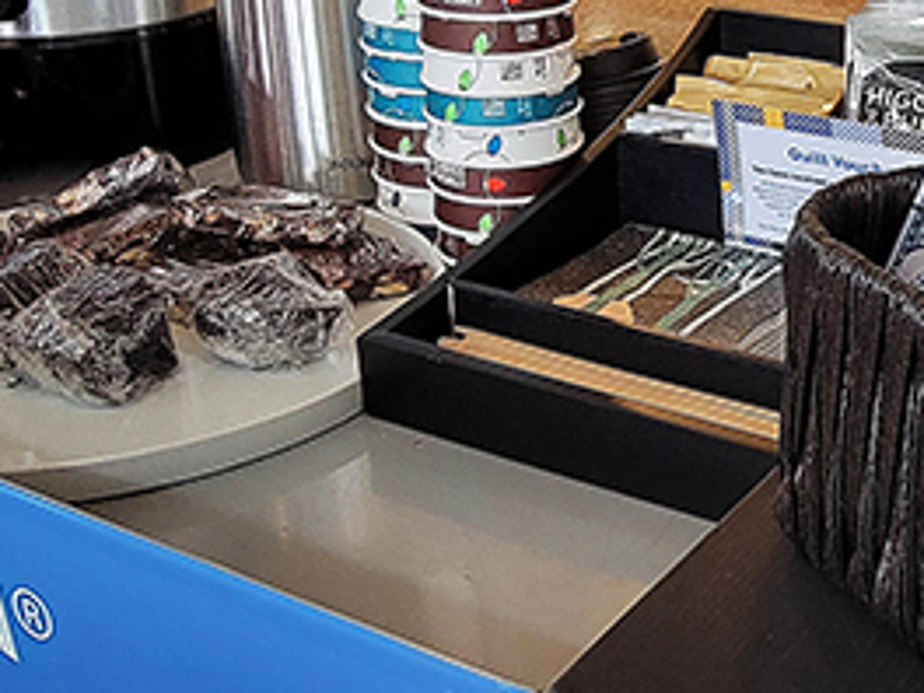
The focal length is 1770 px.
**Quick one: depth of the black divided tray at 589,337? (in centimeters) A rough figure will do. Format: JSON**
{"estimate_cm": 92}

